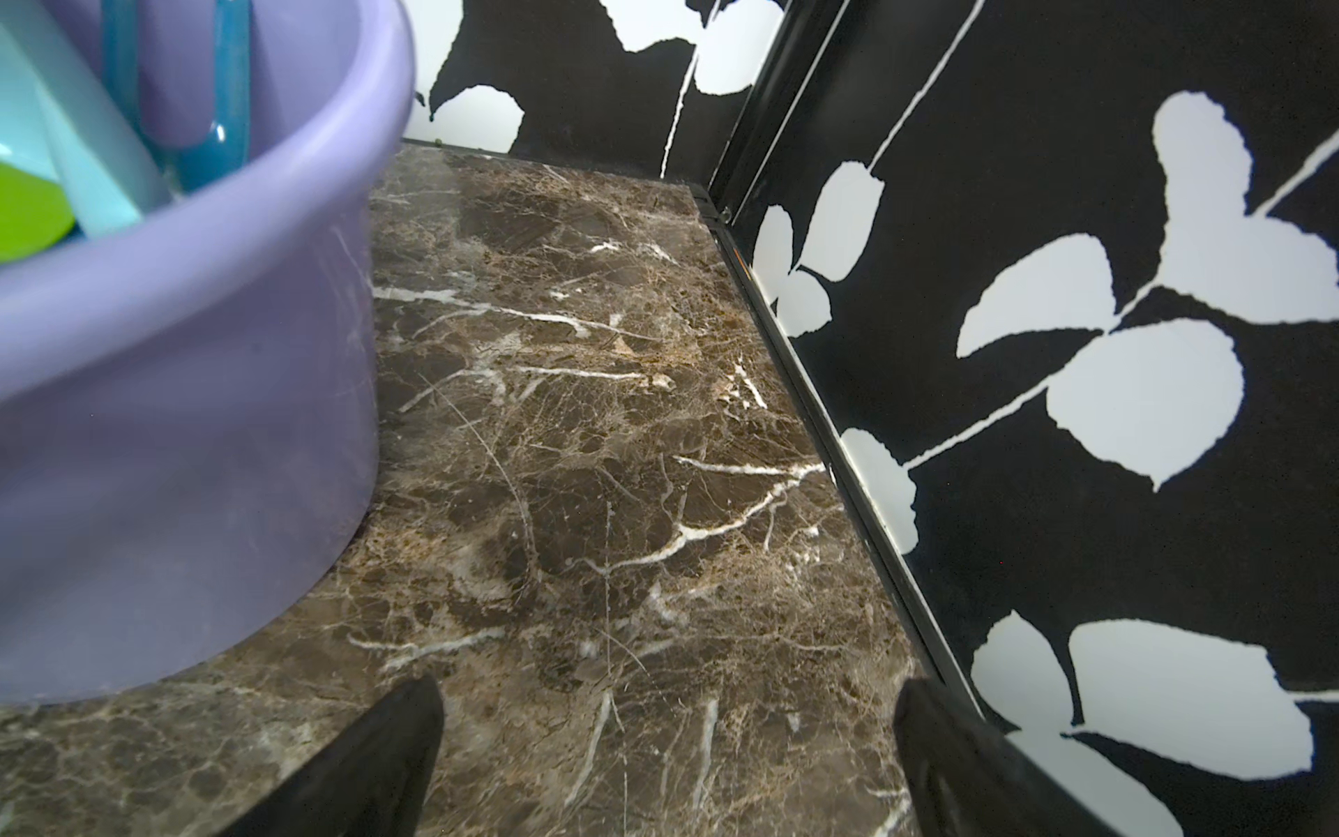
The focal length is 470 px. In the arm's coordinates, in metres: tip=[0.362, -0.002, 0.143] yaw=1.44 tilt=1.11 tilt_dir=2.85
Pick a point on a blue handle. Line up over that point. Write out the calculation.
Blue handle: at (233, 72)
Going straight down, the gripper lands at: (567, 744)
Offset right in the image ≈ -0.142 m
Offset up in the image ≈ 0.151 m
Image right, in the arm's axes = (cos(yaw), sin(yaw)) = (cos(1.44), sin(1.44)) = (0.130, 0.991)
Image up, in the arm's axes = (-sin(yaw), cos(yaw)) = (-0.991, 0.130)
Move = offset right × image right + offset up × image up = -0.142 × (0.130, 0.991) + 0.151 × (-0.991, 0.130) = (-0.168, -0.121) m
Goal = tip + move = (0.362, -0.002) + (-0.168, -0.121) = (0.194, -0.123) m
Distance to move = √((-0.168)² + (-0.121)²) = 0.207 m
Lined up before moving (within 0.02 m)? 0.207 ≥ 0.02, so no
